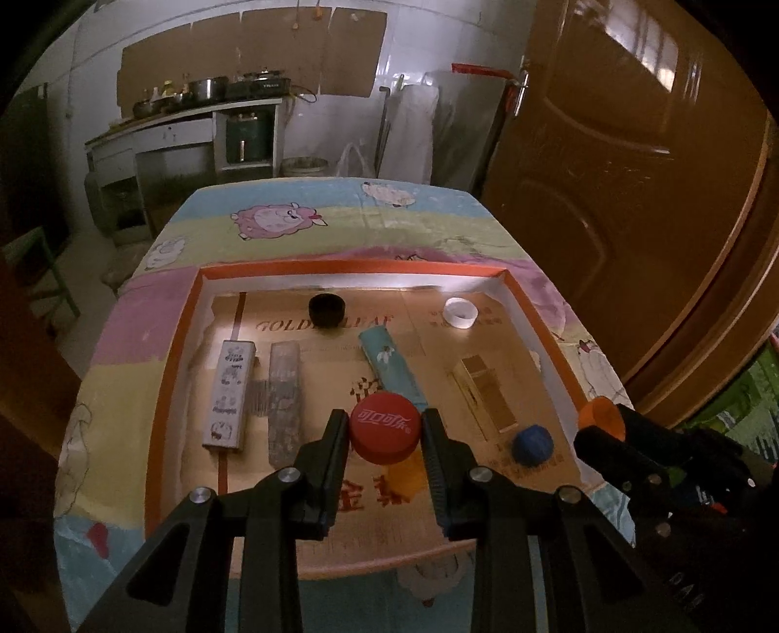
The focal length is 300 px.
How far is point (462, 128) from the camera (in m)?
1.182
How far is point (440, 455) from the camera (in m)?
0.091
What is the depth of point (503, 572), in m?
0.044
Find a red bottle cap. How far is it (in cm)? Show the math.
Location: (385, 425)
Endpoints: (385, 391), (385, 464)
Size in pixels = 464 − 391 = 73 px
True size ≈ 3.0 cm
Distance from the camera = focal length × true size ÷ size in pixels = 300 × 3.0 ÷ 73 = 12.3 cm
